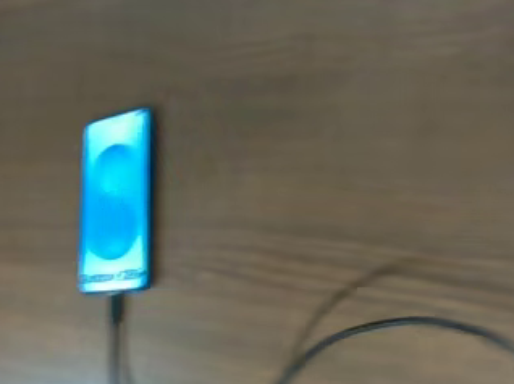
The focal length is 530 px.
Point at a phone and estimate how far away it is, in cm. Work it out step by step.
Position in the image: (115, 254)
Opposite edges: (114, 291), (117, 115)
Span in pixels = √((117 - 114)² + (291 - 115)²) = 176 px
True span ≈ 15.6 cm
Distance from the camera = focal length × true span / span in pixels = 530 × 15.6 / 176 = 47.0 cm
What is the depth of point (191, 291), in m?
0.42
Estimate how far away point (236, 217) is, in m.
0.41
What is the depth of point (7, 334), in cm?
50.9
